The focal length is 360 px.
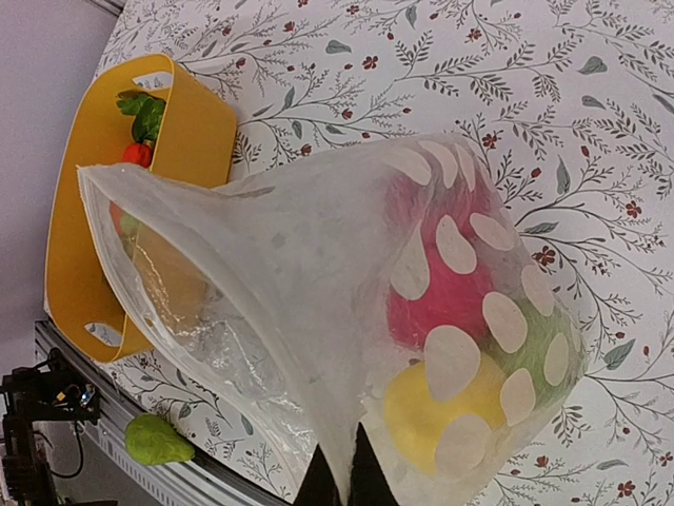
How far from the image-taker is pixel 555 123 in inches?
9.98

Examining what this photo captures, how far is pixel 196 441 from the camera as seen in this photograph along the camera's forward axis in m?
0.381

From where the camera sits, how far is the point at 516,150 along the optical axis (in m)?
0.267

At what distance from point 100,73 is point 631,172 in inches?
32.95

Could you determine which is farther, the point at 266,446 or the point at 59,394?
the point at 59,394

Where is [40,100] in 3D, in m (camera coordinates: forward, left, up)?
(0.513, 0.609, 0.308)

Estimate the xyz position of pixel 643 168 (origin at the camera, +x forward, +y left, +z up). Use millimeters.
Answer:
(220, -257, 70)

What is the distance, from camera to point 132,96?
37.5cm

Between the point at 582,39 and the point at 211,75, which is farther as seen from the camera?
the point at 211,75

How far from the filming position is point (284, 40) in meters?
0.367

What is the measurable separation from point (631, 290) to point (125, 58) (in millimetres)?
785

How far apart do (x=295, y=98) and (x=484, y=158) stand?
20.2cm

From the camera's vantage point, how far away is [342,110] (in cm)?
33.1

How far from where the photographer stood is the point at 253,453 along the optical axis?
34.6 centimetres

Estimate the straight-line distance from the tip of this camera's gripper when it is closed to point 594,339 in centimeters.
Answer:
24.8

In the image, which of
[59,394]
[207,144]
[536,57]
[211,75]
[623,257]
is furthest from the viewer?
[59,394]

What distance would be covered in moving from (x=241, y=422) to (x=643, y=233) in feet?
1.409

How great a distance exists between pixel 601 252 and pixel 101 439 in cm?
74.0

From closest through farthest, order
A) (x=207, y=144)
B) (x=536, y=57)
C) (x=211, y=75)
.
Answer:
(x=536, y=57) < (x=207, y=144) < (x=211, y=75)

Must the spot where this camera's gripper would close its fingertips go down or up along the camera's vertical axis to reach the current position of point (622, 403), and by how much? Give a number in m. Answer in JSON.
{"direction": "down", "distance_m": 0.074}

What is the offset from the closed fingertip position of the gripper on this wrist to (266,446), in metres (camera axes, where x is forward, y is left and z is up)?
(0.246, 0.078, -0.155)

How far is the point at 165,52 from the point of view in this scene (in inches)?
18.03

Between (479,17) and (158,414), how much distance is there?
602mm

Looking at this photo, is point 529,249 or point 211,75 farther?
point 211,75

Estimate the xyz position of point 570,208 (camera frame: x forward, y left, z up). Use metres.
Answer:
(0.247, -0.187, 0.035)

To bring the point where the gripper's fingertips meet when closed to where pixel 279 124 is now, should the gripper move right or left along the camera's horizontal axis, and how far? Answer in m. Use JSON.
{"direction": "left", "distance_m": 0.063}

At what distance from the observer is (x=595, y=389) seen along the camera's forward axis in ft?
0.746
